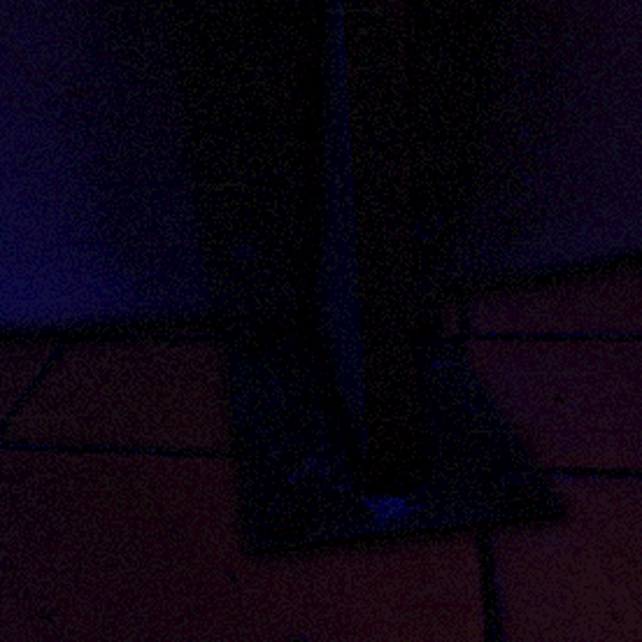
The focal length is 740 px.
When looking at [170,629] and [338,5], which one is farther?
[338,5]

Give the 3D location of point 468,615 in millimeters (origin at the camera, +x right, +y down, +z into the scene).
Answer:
(193, 388, 941)

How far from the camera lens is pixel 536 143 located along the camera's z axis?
5.10ft

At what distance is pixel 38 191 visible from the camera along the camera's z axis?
1.43 meters

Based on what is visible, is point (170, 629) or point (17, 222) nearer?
point (170, 629)

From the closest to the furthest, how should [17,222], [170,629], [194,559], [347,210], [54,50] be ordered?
1. [170,629]
2. [194,559]
3. [347,210]
4. [54,50]
5. [17,222]

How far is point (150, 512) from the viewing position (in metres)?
1.14

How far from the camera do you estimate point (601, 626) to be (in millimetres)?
923

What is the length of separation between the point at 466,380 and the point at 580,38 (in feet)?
1.95

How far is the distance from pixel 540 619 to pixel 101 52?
1.08 meters

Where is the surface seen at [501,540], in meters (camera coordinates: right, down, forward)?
(0.26, 0.32, 1.07)

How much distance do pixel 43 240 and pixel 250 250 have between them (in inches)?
16.7

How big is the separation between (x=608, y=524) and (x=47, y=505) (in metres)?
0.87

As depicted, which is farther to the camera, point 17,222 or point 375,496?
point 17,222

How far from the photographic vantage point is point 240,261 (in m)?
1.47

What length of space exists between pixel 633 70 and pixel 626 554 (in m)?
0.89

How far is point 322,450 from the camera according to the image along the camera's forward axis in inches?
49.5

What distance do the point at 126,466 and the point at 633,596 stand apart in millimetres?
809

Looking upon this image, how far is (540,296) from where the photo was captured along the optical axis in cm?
179

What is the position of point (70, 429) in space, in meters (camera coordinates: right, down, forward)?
(-0.48, 0.21, 1.36)

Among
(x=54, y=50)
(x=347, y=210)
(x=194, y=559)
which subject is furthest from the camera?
(x=54, y=50)

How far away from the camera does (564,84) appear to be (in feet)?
4.88

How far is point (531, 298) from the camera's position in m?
1.78
